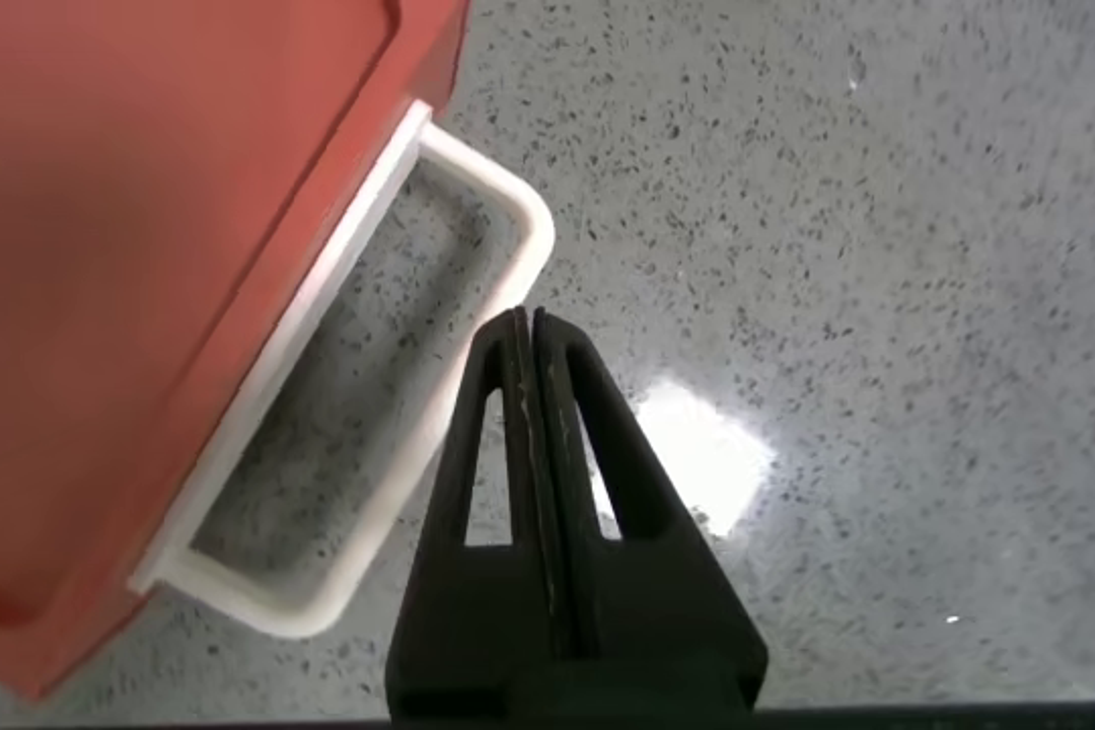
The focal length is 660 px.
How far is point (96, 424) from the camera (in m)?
0.15
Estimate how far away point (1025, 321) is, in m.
0.25
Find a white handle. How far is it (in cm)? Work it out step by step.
Position in the image: (175, 566)
Opposite edges: (225, 613), (487, 160)
Span in the image = sqrt((487 - 225)^2 + (613 - 160)^2) = 523 px
Physical span ≈ 14.6 cm
Depth = focal length * physical span / span in the image = 660 * 14.6 / 523 = 18.4 cm
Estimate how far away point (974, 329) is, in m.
0.25
